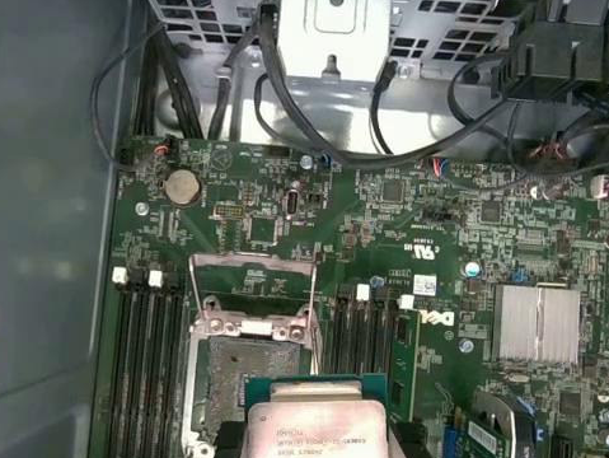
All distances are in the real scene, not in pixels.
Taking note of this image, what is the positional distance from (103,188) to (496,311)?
23.4 centimetres

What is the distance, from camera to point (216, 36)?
0.30 m

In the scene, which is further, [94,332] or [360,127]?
[360,127]

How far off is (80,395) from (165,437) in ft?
0.17

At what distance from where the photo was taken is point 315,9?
0.22 m

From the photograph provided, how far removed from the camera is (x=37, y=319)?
0.22 m

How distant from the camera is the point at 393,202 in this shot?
29.8 centimetres

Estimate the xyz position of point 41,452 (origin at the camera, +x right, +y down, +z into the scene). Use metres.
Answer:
(-0.127, 0.108, 0.234)

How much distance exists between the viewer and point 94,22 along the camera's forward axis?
0.26m

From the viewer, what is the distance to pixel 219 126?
31.6 centimetres

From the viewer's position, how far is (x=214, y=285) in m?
0.29

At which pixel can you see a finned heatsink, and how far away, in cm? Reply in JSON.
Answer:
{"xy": [538, 323], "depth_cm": 28.2}

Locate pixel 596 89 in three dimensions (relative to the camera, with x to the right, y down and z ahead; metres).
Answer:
(0.134, -0.064, 0.236)

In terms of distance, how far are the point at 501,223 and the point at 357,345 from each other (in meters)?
0.11

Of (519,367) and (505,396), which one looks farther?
(519,367)

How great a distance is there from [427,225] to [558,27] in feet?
0.39

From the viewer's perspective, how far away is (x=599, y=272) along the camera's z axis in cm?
29.5

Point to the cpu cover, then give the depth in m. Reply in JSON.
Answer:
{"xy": [254, 261], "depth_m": 0.293}

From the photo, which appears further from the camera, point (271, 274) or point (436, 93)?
point (436, 93)
